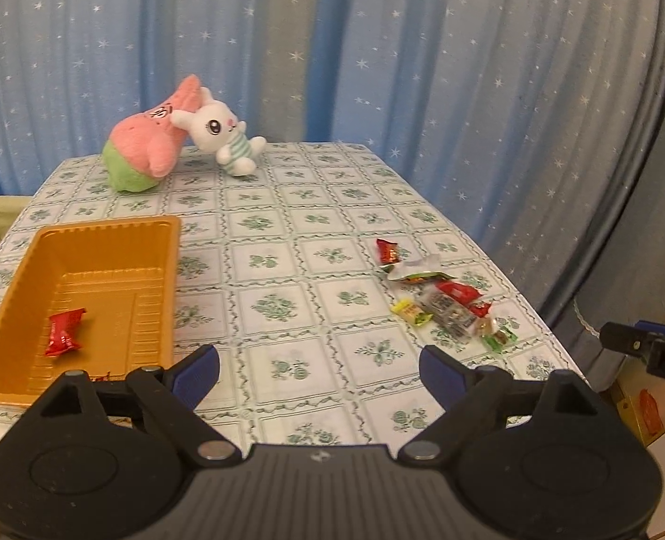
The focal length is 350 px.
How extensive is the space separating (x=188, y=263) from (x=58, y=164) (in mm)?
892

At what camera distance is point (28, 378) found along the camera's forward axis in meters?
0.26

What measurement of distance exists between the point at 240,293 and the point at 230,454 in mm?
378

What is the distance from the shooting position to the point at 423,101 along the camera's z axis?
2.945 feet

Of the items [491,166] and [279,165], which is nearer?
[279,165]

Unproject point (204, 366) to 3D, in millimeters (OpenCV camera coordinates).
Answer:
(-47, 36, 120)

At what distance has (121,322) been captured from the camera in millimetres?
352

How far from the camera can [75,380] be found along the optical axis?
0.07 meters

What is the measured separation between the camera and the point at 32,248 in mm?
323

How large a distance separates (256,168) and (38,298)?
493 millimetres

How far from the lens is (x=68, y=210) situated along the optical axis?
49.6cm

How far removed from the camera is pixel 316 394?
33.2 cm

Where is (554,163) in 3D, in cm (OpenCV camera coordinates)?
(79.3, -37.2, 103.1)

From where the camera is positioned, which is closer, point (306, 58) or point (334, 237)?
point (334, 237)

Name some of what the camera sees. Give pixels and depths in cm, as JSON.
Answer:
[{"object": "orange tray", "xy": [109, 252], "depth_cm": 39.9}]

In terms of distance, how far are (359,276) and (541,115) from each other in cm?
94.0

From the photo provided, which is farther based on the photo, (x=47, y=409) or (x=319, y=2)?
(x=319, y=2)

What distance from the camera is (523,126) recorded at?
0.94 metres
